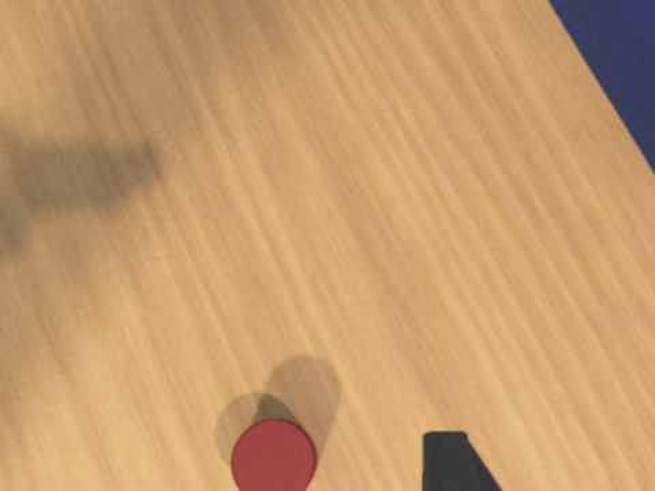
The cylinder @ (x=273, y=457) has a depth from the camera of 38 centimetres.
In the real scene, pixel (x=25, y=190) and the cylinder @ (x=273, y=457) are separated by 23 centimetres, point to point.
The distance between the lens and pixel (x=298, y=322) is 44 centimetres.
Relative to the camera, pixel (x=322, y=257) sits at a depth of 45 centimetres.
Pixel (x=298, y=322) and pixel (x=380, y=86) sit about 16 centimetres from each other.
The camera is separated from pixel (x=25, y=190) by 46 centimetres.
The distance from pixel (x=322, y=257) to pixel (x=48, y=333) is 17 centimetres.
Comparing pixel (x=380, y=86) with pixel (x=632, y=478), the object at greater depth is pixel (x=380, y=86).
